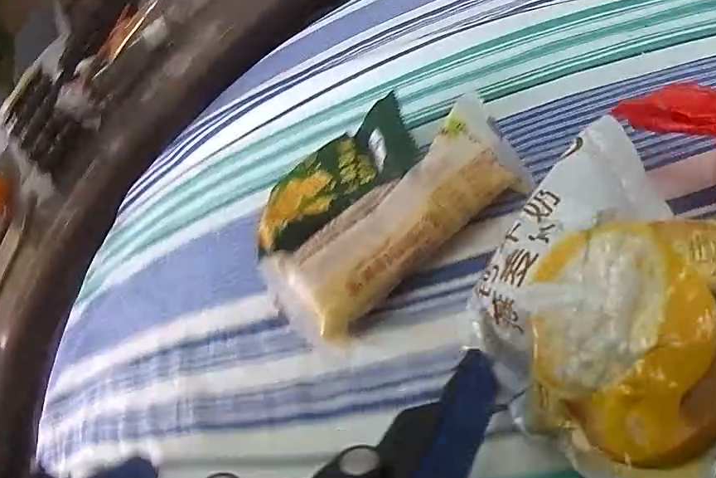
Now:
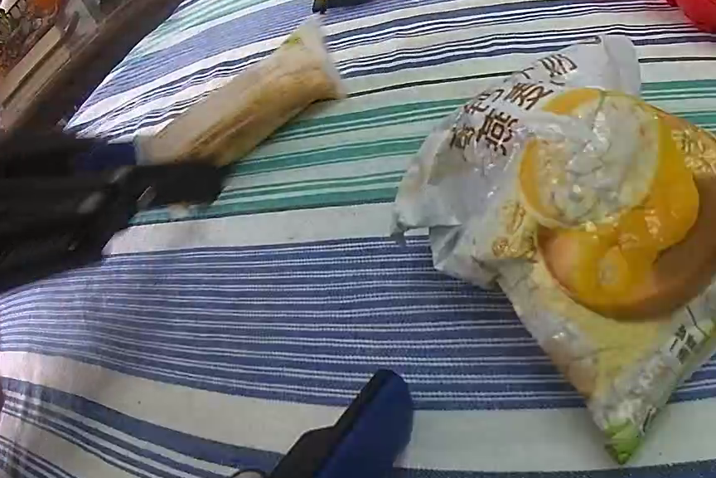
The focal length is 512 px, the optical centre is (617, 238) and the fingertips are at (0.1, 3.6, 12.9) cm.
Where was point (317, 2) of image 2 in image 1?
[266, 245]
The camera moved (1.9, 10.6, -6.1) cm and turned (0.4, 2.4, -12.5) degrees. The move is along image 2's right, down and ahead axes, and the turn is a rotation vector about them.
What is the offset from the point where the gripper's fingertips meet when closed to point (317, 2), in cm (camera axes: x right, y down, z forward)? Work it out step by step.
Match in image 1: (266, 245)
Lens distortion: too large to triangulate
Depth ≈ 22.6 cm
Right of the camera ≈ -16.6 cm
Down from the camera ≈ -13.1 cm
Offset = (right, down, depth) - fingertips = (-16.6, -13.1, 22.6) - (0.1, 3.6, 12.9) = (-16.7, -16.7, 9.7) cm
Between the fingers? no
